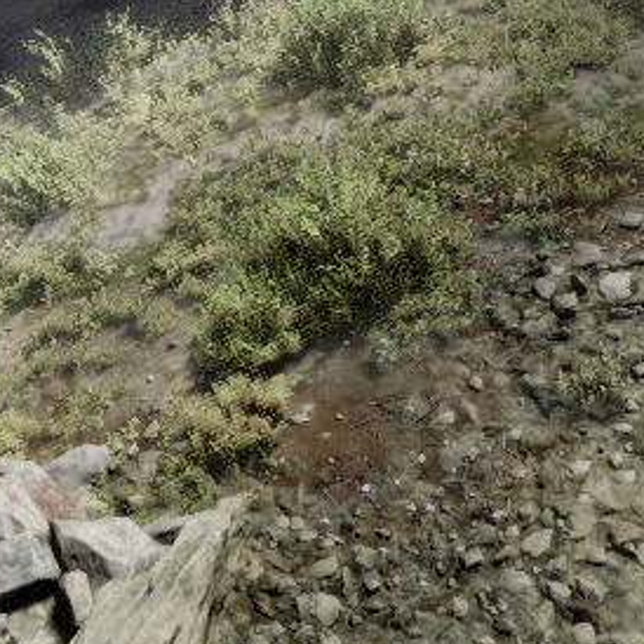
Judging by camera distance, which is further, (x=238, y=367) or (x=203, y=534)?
(x=238, y=367)

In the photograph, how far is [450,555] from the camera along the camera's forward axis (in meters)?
4.38

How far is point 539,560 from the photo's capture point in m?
4.18

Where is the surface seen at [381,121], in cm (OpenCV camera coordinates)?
(63, -189, 806)

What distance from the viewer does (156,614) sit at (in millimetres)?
3689

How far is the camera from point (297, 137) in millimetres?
8303

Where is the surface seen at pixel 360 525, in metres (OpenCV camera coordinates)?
(0.25, 1.33, 4.71)

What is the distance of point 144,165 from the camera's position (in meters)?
8.79

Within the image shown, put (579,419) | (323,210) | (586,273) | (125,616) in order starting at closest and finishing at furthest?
1. (125,616)
2. (579,419)
3. (586,273)
4. (323,210)

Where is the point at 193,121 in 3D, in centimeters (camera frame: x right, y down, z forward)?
(-136, -207, 910)

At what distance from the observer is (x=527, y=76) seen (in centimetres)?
754

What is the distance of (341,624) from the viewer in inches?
168

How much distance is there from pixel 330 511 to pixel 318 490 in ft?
0.69

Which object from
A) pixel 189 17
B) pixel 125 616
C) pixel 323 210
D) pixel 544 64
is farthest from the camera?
pixel 189 17

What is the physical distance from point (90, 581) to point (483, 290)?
141 inches

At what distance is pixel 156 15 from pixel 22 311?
5.80m

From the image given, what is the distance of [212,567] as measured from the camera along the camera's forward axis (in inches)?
161

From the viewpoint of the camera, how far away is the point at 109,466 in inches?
226

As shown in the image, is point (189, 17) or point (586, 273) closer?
point (586, 273)

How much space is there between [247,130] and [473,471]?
520 centimetres

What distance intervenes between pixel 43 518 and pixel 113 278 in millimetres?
3002

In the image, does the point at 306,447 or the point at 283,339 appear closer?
the point at 306,447

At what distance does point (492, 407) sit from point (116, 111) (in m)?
6.38
